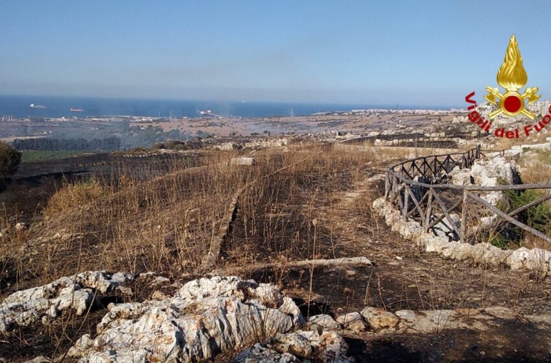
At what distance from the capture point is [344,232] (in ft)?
23.8

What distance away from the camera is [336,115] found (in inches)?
3019

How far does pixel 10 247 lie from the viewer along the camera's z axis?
699 cm

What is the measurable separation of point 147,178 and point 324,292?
9.50m

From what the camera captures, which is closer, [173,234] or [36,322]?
[36,322]

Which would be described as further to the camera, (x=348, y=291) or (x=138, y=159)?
(x=138, y=159)

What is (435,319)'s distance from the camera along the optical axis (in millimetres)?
3960

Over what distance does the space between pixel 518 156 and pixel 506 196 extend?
7899 millimetres

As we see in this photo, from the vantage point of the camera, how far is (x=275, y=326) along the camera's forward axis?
356 cm

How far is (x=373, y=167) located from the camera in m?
15.1

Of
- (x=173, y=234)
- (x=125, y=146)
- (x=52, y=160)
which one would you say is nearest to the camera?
(x=173, y=234)

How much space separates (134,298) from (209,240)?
2.20 m

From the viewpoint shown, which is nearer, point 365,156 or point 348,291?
point 348,291

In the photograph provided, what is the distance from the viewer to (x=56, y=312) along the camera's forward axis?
13.8ft

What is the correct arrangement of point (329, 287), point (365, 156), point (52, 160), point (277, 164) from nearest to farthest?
point (329, 287) < point (277, 164) < point (365, 156) < point (52, 160)

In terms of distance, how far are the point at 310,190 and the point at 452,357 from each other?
7.48 meters

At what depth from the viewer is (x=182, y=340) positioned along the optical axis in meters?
3.15

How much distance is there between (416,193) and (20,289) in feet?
29.6

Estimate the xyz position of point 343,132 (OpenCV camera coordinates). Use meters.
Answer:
(5.55, -3.98, 33.47)

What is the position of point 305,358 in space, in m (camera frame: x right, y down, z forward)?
(0.23, 1.36, 3.15)

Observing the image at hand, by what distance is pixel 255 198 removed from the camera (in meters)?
9.45

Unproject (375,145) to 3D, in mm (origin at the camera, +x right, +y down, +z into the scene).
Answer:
(5234, -1877, 21499)

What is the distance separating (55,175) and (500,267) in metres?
16.1
